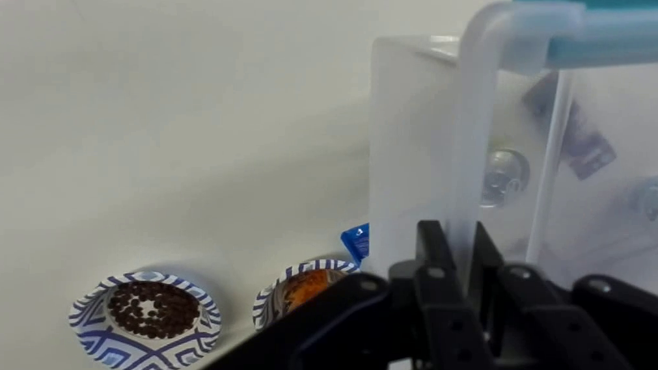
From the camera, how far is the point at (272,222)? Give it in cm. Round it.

Approx. 51 centimeters

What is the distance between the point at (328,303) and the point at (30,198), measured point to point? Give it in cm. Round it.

Approx. 45 centimeters

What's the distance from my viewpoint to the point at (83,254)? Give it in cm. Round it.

Approx. 50 centimeters

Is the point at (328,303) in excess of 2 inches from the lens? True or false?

True

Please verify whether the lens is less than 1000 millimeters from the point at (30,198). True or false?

True

